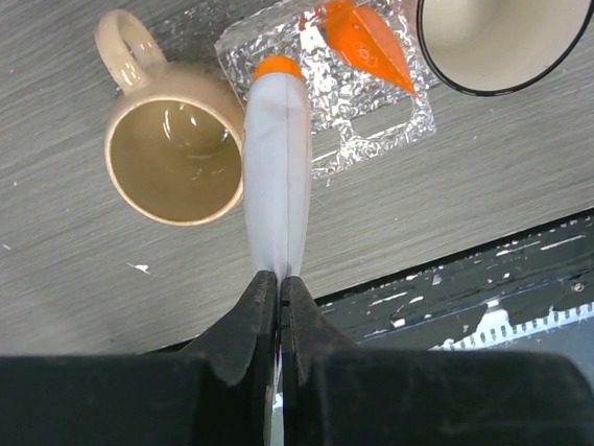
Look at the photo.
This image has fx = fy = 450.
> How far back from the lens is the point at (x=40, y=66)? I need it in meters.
Looks like 0.322 meters.
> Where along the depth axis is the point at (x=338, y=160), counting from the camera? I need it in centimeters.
The camera is 28.1 centimeters from the point at (x=338, y=160).
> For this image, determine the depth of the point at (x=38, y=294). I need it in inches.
Approximately 17.0 inches.
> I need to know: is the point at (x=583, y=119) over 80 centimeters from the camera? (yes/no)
no
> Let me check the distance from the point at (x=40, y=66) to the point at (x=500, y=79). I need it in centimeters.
~31.0 centimeters
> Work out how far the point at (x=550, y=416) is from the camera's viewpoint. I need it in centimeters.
3.1 centimeters.
